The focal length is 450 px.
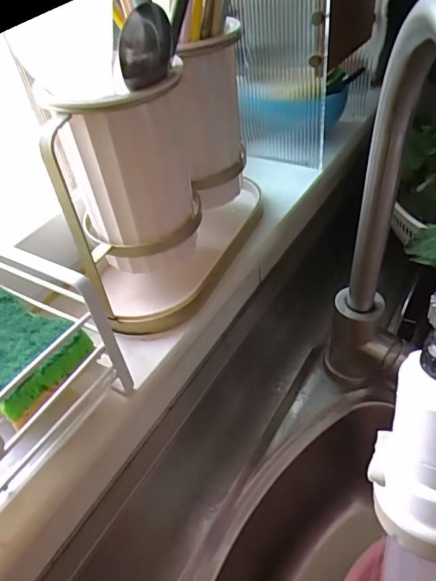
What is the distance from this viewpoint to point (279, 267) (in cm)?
53.0

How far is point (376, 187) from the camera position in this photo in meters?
0.334

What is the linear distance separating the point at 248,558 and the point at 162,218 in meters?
0.411

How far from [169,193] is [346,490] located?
0.426 metres

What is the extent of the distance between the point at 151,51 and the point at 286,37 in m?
0.337

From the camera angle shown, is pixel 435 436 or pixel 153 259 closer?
pixel 435 436

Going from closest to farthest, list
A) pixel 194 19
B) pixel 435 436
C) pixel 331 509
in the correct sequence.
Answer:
pixel 435 436 < pixel 194 19 < pixel 331 509

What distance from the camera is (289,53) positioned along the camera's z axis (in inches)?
22.67

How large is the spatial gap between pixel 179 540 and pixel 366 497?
23.3cm

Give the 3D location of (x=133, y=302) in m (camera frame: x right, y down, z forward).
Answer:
(-0.068, 0.010, 0.360)

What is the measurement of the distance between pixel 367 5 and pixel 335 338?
13.83 inches

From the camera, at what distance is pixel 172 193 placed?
12.07 inches

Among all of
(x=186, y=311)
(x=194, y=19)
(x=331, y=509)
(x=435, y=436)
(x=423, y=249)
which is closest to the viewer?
(x=435, y=436)

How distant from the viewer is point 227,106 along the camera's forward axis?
1.163ft

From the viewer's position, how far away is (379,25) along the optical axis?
492mm

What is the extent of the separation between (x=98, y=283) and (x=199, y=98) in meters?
0.148

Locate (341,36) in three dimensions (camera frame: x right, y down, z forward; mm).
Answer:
(132, -272, 480)

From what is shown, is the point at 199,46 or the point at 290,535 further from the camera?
the point at 290,535

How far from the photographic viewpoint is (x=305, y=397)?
18.40 inches

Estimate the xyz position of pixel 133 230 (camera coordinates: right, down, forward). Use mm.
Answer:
(-57, -40, 303)

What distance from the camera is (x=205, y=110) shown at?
33.0 centimetres

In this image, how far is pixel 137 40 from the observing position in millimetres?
242

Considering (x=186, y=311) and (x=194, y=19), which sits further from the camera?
(x=186, y=311)
